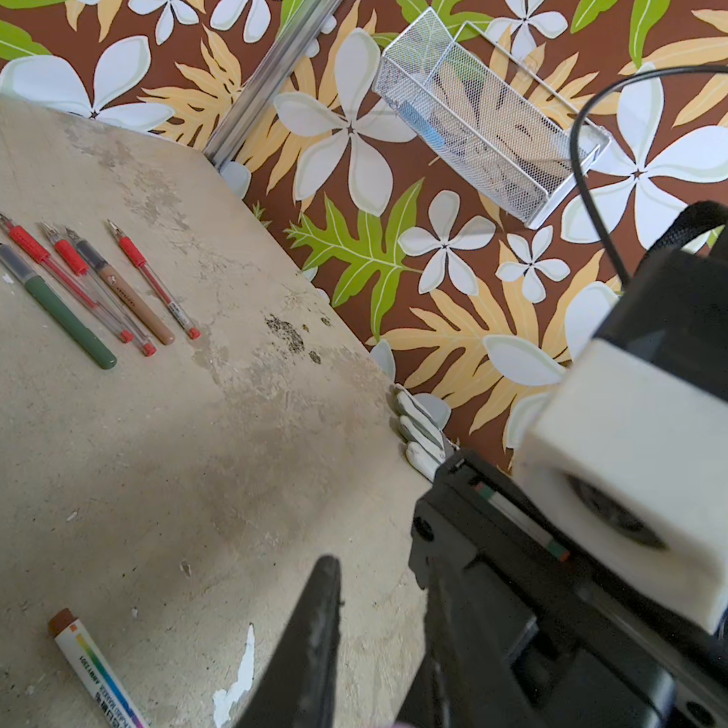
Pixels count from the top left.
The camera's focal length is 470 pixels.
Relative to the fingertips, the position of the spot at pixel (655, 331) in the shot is higher.
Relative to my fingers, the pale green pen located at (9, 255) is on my left.
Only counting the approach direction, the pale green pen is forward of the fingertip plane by 25.5cm.
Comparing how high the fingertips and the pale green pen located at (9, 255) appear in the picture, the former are lower.
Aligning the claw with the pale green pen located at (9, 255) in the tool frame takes 26.5cm left and 2.7cm down.
